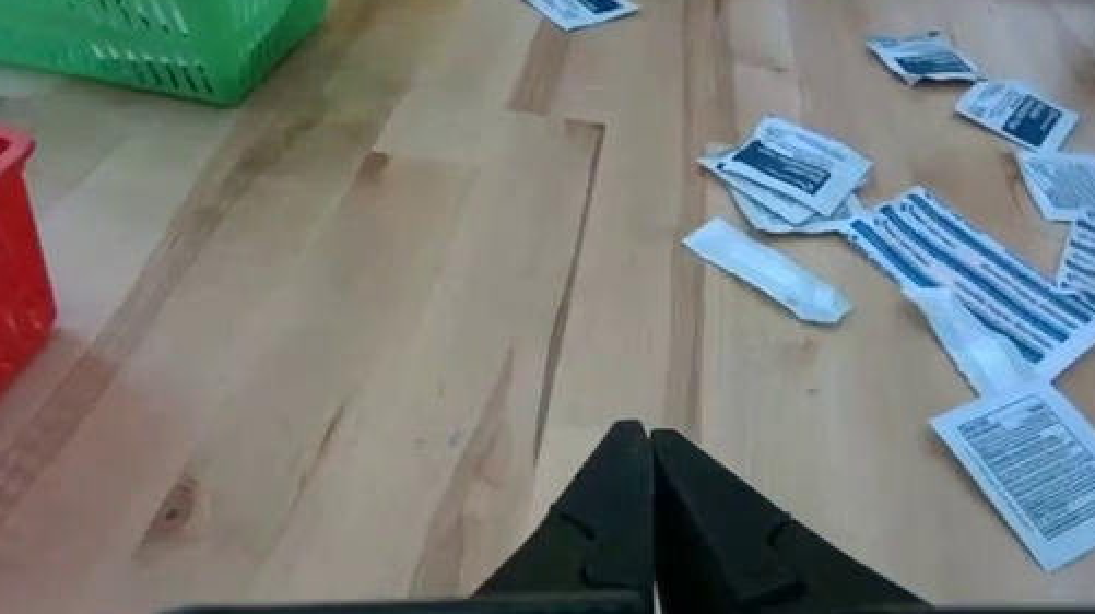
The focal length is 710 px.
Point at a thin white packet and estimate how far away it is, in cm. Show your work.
Location: (720, 241)
Edge pixels: (701, 230), (840, 316)
Size in the image = sqrt((840 - 701)^2 + (316 - 230)^2) = 163 px
Physical size: about 5.8 cm
Distance = focal length * physical size / size in the image = 710 * 5.8 / 163 = 25.3 cm
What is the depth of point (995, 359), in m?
0.228
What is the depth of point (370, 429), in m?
0.191
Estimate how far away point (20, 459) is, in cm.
17.4
